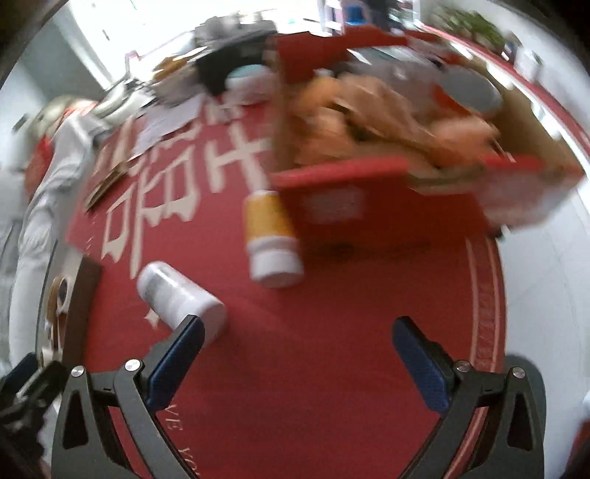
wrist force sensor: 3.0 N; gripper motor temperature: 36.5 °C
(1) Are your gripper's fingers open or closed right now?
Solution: Open
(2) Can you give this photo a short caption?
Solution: Robot gripper over a cluttered red table
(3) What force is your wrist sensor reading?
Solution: 3.0 N
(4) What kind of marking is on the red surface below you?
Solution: Pale lettering
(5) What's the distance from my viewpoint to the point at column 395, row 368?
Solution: About 12.0 centimetres
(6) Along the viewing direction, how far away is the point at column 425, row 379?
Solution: About 6.8 centimetres
